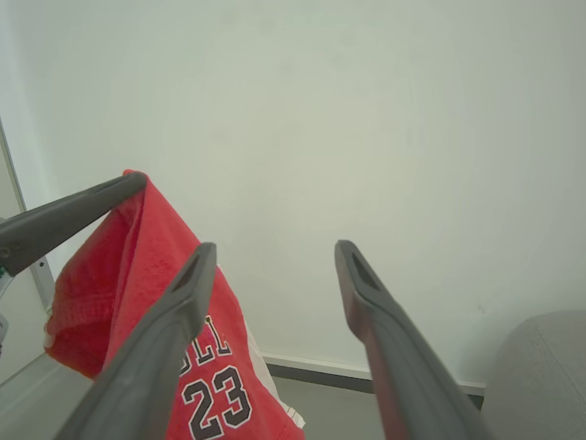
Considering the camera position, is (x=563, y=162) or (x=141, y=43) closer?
(x=563, y=162)

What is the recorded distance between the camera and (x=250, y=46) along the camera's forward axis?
0.57 metres

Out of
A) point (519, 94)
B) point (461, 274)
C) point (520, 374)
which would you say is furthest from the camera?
point (461, 274)

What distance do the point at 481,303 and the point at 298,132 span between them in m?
0.48

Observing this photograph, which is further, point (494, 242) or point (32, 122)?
point (32, 122)

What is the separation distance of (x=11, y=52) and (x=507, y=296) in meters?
1.24

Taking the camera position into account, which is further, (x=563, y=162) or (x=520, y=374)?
(x=563, y=162)

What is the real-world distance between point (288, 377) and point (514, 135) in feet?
2.32

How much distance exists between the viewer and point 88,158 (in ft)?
2.45

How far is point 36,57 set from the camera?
2.337 ft

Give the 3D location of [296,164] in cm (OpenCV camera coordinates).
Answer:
(0.7, -11.0, 60.2)

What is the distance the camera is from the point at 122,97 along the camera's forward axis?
677mm

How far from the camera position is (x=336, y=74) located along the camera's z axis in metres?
0.54

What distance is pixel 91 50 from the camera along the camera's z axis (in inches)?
26.36

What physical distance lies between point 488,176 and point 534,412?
1.158ft

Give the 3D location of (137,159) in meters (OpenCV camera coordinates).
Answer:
(-0.368, -0.142, 0.707)

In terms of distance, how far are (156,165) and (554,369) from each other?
788 mm

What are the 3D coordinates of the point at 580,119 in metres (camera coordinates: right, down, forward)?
(0.436, -0.153, 0.456)

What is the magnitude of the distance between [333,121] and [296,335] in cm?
48.3

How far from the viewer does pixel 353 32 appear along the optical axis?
20.53 inches

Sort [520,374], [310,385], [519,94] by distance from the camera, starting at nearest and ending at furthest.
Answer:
[520,374], [519,94], [310,385]

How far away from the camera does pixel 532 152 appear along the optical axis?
0.48m

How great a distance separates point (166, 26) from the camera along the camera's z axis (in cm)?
61.1
